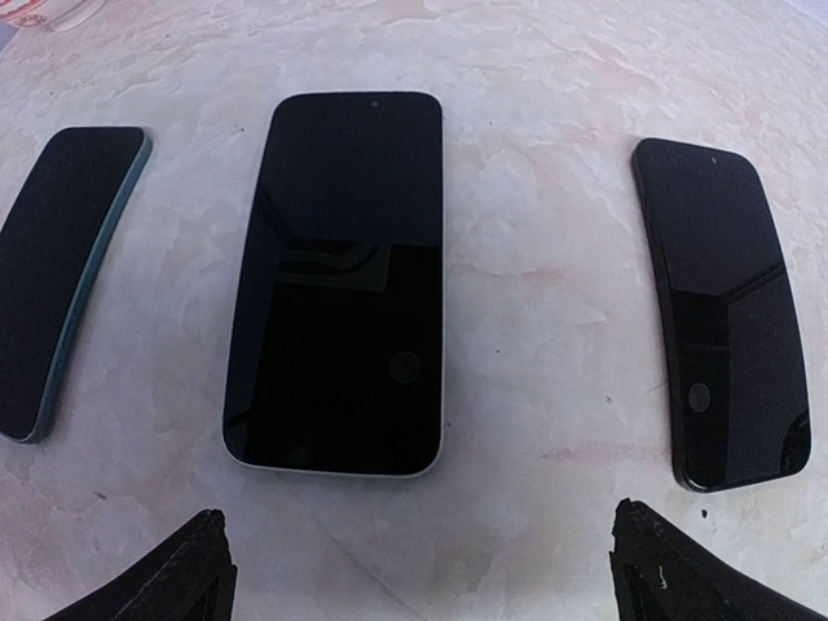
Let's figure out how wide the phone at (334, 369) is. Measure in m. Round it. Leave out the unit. 0.07
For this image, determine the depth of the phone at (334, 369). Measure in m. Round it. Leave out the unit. 0.14
